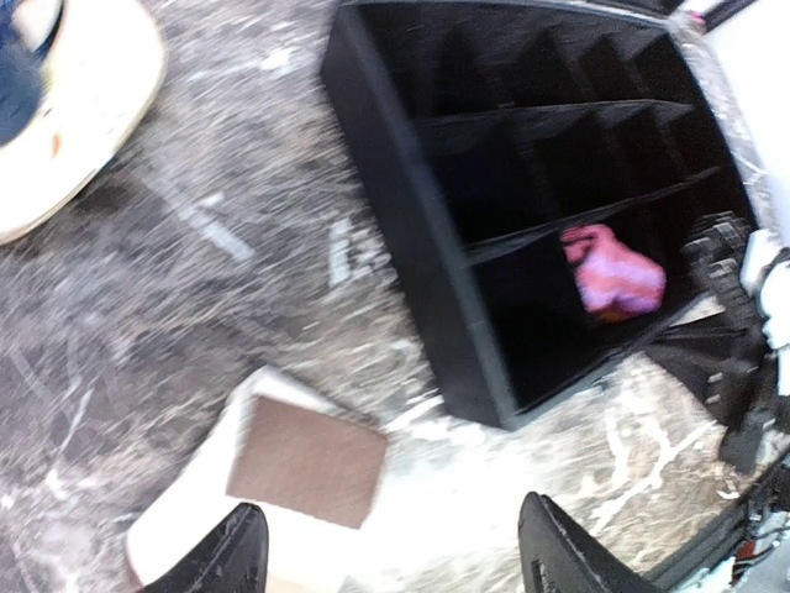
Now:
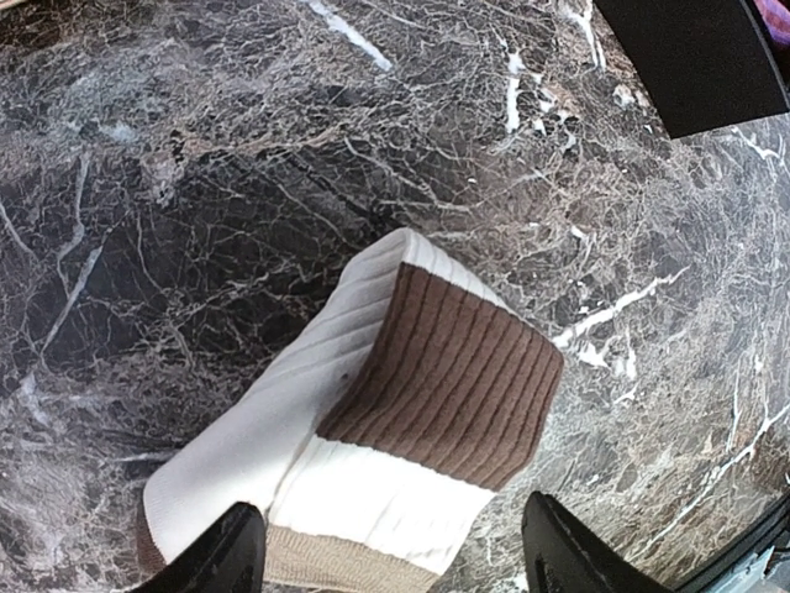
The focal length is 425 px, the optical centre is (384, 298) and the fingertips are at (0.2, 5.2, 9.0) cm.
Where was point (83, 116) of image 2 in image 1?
[65, 310]
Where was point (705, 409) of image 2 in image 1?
[573, 456]
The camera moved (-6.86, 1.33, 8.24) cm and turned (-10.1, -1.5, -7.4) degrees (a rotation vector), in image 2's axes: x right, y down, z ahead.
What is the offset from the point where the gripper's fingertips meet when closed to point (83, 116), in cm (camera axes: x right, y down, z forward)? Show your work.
Same point in image 1: (65, 310)
Lens distortion: too large to triangulate
Depth ≈ 11.5 cm
Right of the camera ≈ -10.7 cm
Down from the camera ≈ -6.5 cm
Offset = (right, down, depth) - fingertips = (-10.7, -6.5, 11.5) - (0.2, 5.2, 9.0) = (-10.9, -11.7, 2.5) cm
Would the fingertips close on that exact spot? no
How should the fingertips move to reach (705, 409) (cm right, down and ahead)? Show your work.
Same point in image 1: (573, 456)
Lens distortion: too large to triangulate
Depth ≈ 20.7 cm
Right of the camera ≈ 20.1 cm
Down from the camera ≈ 7.0 cm
Offset = (right, down, depth) - fingertips = (20.1, 7.0, 20.7) - (0.2, 5.2, 9.0) = (19.9, 1.8, 11.7) cm
Would the fingertips close on that exact spot? no
